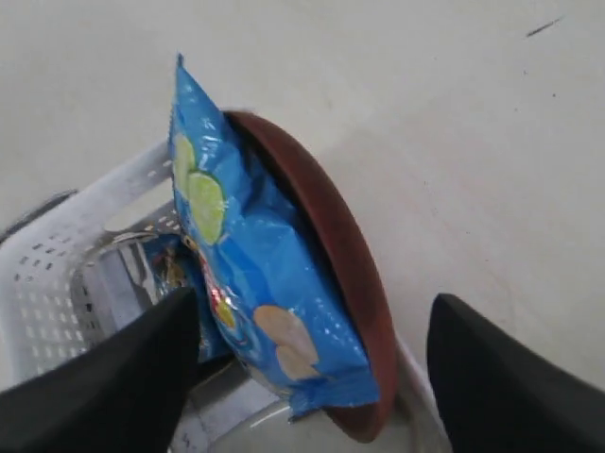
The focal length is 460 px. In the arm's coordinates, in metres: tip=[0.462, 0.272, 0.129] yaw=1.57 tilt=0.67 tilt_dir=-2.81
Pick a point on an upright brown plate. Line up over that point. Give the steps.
Upright brown plate: pixel (331, 245)
Going straight down, the gripper lands at: (323, 338)
Offset right in the picture ≈ 0.004 m
Offset up in the picture ≈ 0.026 m
Picture right, in the arm's axes = (cos(yaw), sin(yaw)) = (cos(1.57), sin(1.57)) = (0.001, 1.000)
Picture up, in the arm's axes = (-sin(yaw), cos(yaw)) = (-1.000, 0.001)
Move = offset right · picture right + offset up · picture up = 0.004 · (0.001, 1.000) + 0.026 · (-1.000, 0.001) = (-0.026, 0.004) m
Goal = tip + move = (0.462, 0.272) + (-0.026, 0.004) = (0.436, 0.276) m
Distance to move = √((-0.026)² + 0.004²) = 0.026 m
Lined up before the move (within 0.02 m)? 0.026 ≥ 0.02, so no
